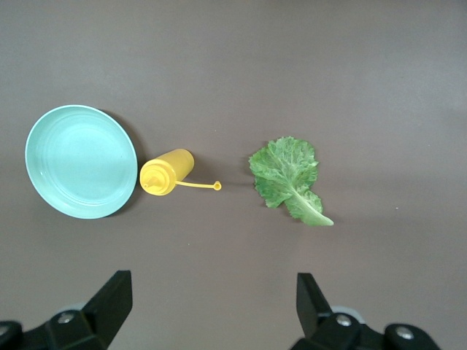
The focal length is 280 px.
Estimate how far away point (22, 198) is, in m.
0.530
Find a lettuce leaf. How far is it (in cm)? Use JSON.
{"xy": [287, 179], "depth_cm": 47.3}
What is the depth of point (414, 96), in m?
0.455
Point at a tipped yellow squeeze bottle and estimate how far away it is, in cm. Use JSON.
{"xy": [166, 173], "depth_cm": 35.2}
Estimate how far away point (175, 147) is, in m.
0.494
